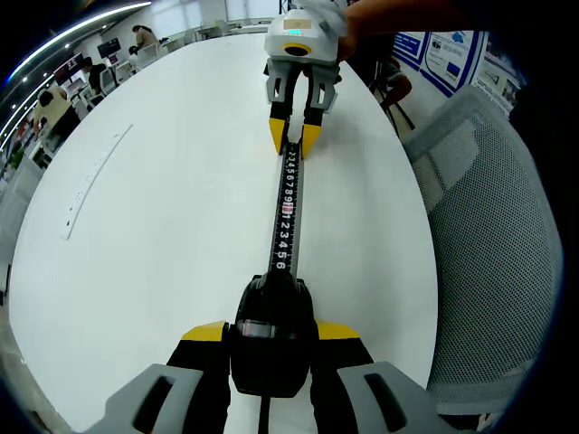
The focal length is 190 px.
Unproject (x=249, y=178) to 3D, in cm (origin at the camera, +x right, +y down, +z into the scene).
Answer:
(-3.8, -6.3, 22.9)

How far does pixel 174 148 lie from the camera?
26.0cm

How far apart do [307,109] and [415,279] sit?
23.9 cm

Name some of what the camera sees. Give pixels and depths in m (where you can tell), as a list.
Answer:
- white ruler-like strip [90, 180]
- black tape measure case [271, 330]: 0.083 m

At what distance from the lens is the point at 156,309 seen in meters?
0.163

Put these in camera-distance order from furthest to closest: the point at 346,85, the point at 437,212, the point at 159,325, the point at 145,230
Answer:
the point at 346,85
the point at 437,212
the point at 145,230
the point at 159,325

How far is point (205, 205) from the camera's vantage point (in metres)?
0.213

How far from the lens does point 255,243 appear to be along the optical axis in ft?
0.639

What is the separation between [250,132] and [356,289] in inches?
10.29

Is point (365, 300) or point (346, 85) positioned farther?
point (346, 85)

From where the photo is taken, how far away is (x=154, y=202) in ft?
0.711

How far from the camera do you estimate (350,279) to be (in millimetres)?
179

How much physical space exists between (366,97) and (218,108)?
0.342 meters

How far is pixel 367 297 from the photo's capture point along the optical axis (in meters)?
0.172

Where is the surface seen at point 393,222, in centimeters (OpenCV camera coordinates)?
(14.0, -0.8, 20.6)

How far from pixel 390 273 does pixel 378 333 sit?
6.6cm

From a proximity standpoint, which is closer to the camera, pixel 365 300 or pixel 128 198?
pixel 365 300

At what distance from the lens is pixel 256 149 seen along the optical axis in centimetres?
25.1
